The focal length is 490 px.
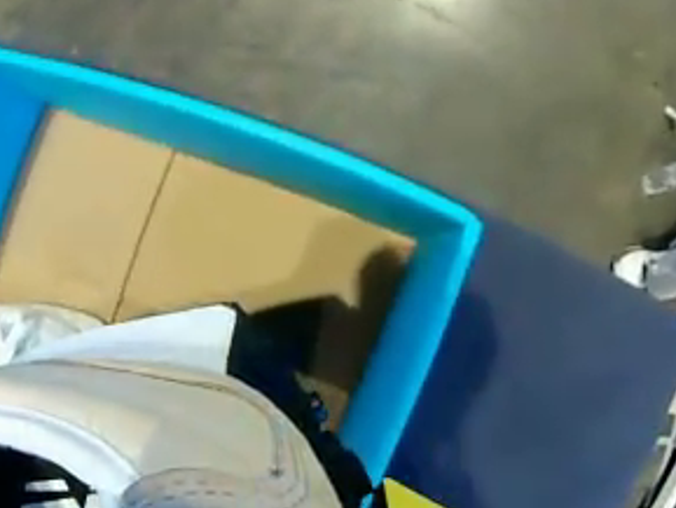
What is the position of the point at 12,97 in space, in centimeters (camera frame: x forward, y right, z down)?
(33.1, -26.9, -13.7)

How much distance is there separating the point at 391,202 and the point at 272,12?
1.130 meters

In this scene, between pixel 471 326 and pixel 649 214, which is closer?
pixel 471 326

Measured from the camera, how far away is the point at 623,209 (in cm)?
124.5

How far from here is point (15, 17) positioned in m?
1.166

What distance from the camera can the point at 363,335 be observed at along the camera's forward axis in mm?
393

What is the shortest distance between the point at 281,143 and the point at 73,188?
0.235 metres

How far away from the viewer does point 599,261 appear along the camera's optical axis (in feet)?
4.050

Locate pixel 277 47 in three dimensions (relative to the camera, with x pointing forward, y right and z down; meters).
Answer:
(1.208, -0.158, -0.542)

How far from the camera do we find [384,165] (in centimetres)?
121.1

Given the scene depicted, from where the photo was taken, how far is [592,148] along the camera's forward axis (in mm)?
1247

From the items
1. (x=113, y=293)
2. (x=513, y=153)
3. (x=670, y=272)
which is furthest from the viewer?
(x=513, y=153)

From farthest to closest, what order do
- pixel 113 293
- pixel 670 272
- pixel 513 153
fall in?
pixel 513 153 > pixel 670 272 > pixel 113 293

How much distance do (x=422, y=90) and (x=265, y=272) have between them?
986 millimetres

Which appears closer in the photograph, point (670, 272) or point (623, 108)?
point (670, 272)

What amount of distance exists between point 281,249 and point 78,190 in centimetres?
18.8

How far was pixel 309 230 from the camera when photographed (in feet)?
1.288

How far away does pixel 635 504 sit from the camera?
3.860 feet

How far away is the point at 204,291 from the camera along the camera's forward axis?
388 millimetres

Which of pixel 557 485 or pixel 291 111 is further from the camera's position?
pixel 291 111

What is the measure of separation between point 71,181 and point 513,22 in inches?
50.71

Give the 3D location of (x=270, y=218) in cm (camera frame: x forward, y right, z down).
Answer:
(39.2, -5.4, -2.8)

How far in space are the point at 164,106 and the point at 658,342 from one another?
1.567ft
